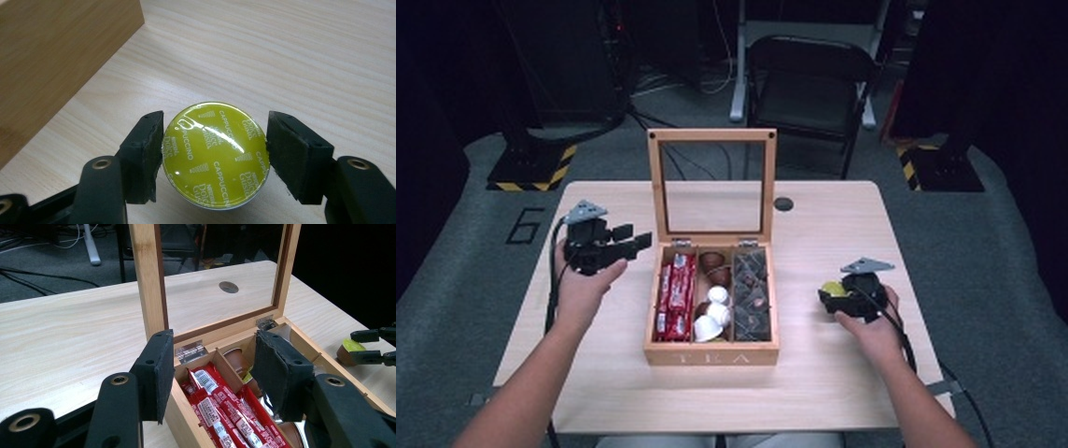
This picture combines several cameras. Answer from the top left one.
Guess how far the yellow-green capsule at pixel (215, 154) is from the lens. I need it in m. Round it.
approx. 0.08 m
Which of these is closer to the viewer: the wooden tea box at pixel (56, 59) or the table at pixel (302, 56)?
the wooden tea box
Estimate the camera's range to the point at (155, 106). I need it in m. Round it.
approx. 0.16 m
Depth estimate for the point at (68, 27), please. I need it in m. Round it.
approx. 0.13 m
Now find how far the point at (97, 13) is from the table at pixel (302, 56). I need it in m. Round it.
approx. 0.17 m
